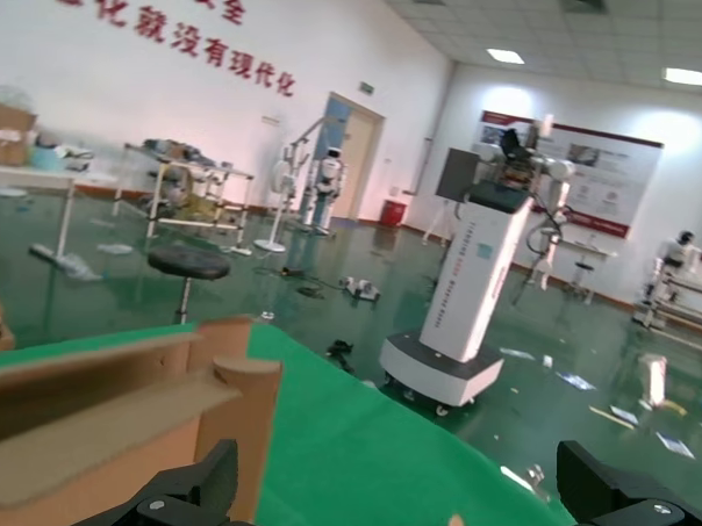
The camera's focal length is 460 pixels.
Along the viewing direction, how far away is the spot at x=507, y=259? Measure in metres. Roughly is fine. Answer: 2.34 metres
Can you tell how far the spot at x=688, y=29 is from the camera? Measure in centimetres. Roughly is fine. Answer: 473 centimetres
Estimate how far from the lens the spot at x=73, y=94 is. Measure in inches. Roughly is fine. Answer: 167 inches
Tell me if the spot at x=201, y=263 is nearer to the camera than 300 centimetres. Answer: yes
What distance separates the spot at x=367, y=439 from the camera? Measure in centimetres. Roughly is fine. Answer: 69 centimetres
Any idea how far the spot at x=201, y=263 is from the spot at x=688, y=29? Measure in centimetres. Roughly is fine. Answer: 566 centimetres
